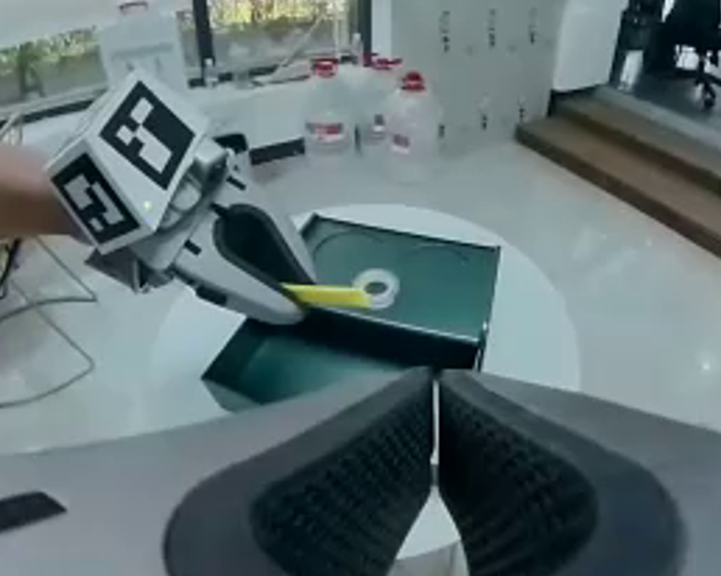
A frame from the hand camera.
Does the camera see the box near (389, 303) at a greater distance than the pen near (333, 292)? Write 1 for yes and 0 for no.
1

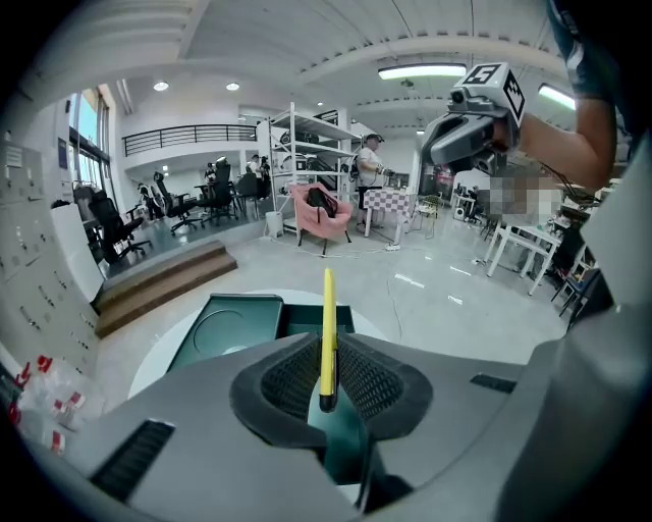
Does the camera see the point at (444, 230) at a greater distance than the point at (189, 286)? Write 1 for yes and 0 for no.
1

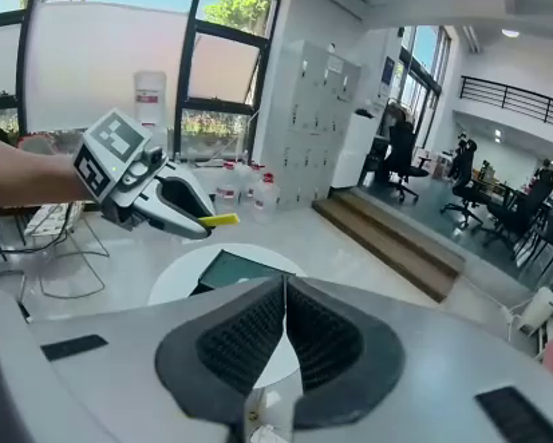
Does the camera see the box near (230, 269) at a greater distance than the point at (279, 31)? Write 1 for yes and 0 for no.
0

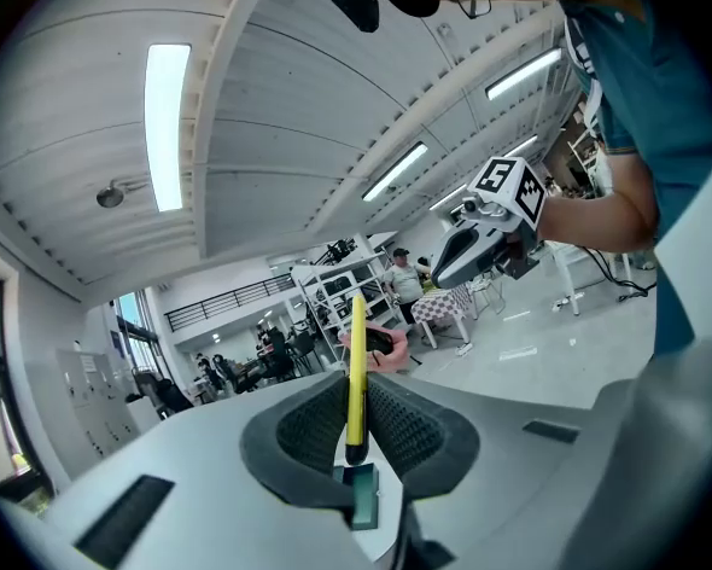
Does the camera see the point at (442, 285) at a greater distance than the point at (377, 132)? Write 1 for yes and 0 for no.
0

